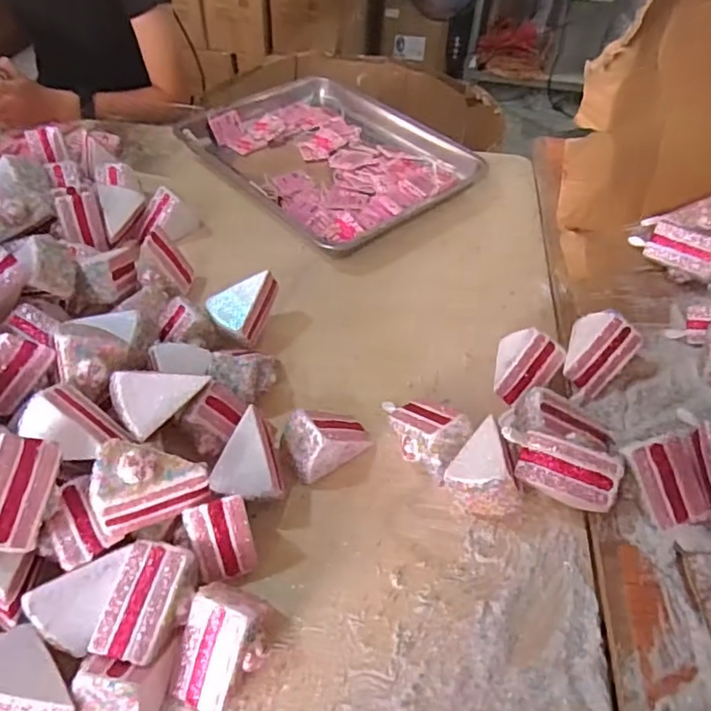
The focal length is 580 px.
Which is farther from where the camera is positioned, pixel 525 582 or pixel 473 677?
pixel 525 582

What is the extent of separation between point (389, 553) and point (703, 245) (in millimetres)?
588

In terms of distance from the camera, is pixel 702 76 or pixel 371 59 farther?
pixel 371 59

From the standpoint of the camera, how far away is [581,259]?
2.715ft

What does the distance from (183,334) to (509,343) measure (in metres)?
0.39

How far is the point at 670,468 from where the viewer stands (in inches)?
21.60

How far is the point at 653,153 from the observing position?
0.79 meters

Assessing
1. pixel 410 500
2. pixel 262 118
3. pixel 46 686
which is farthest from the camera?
pixel 262 118

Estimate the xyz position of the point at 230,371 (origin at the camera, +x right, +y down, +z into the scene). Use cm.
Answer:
(-13.9, 1.8, 64.7)

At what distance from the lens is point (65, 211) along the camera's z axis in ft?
2.69

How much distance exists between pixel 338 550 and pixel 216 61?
7.973 feet

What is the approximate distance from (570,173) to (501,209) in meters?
0.19

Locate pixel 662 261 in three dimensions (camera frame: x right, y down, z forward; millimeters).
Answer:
(431, -132, 814)

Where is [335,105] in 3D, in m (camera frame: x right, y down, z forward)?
(-0.042, -0.524, 1.217)

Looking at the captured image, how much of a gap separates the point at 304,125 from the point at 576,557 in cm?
94.5

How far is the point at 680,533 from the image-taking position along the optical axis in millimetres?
552

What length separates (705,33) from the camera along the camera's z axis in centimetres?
67.4

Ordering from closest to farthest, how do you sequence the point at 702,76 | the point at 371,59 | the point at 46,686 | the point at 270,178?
1. the point at 46,686
2. the point at 702,76
3. the point at 270,178
4. the point at 371,59

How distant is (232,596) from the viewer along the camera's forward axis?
0.48 m

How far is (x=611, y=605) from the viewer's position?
1.705 feet

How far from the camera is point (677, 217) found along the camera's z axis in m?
0.81

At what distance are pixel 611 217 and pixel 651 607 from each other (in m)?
0.53

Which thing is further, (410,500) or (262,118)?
(262,118)
